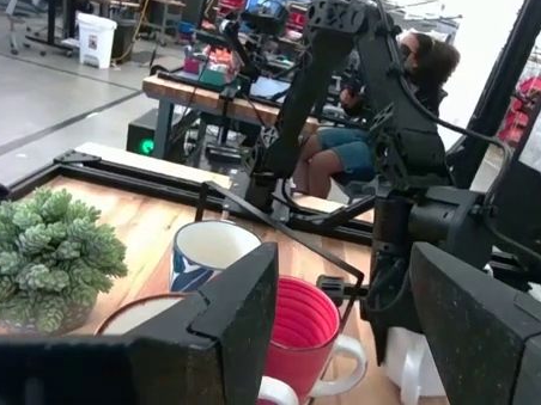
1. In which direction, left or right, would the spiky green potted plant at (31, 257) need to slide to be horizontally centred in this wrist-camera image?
right
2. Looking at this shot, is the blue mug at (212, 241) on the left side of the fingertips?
yes
